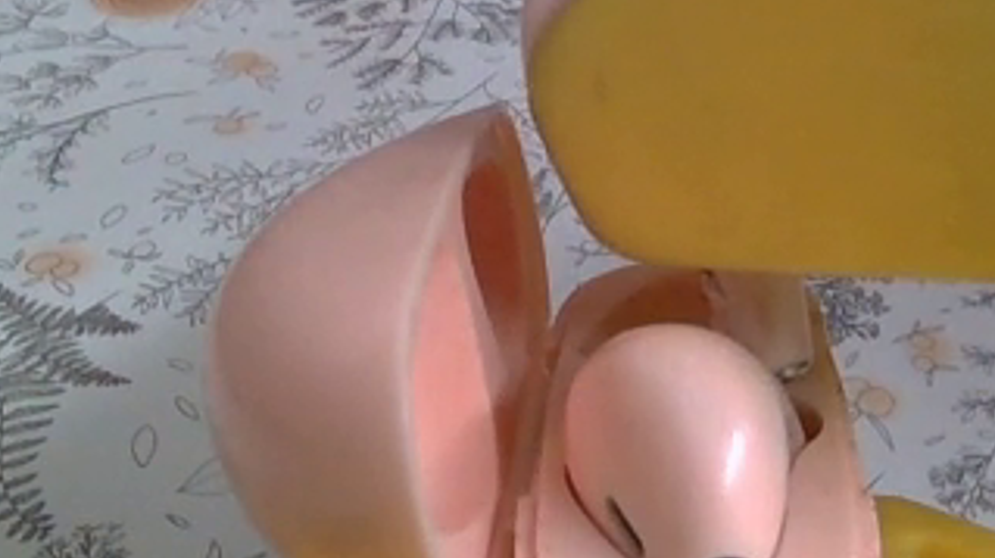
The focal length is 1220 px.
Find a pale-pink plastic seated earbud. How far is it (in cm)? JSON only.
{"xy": [678, 466], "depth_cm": 6.3}
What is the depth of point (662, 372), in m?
0.07
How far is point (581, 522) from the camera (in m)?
0.07
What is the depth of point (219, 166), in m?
0.37
